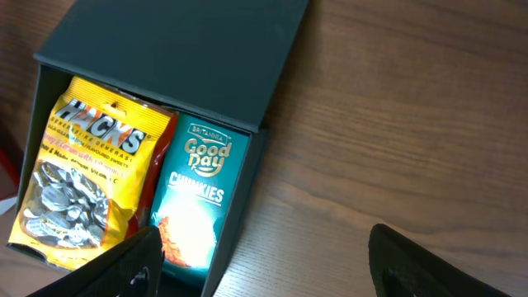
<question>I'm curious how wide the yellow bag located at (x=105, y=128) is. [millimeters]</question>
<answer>To grasp the yellow bag located at (x=105, y=128), the gripper must open about 94 millimeters.</answer>
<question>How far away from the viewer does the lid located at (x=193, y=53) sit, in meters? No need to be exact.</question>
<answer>The range from the camera to the lid located at (x=193, y=53) is 0.22 meters.</answer>
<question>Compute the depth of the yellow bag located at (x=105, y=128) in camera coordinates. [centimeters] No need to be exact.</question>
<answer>The camera is separated from the yellow bag located at (x=105, y=128) by 23 centimeters.</answer>
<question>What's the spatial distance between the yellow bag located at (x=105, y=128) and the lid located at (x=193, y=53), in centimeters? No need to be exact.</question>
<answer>The yellow bag located at (x=105, y=128) and the lid located at (x=193, y=53) are 10 centimeters apart.</answer>
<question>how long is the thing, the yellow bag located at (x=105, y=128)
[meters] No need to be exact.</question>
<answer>The actual length of the yellow bag located at (x=105, y=128) is close to 0.17 meters.</answer>
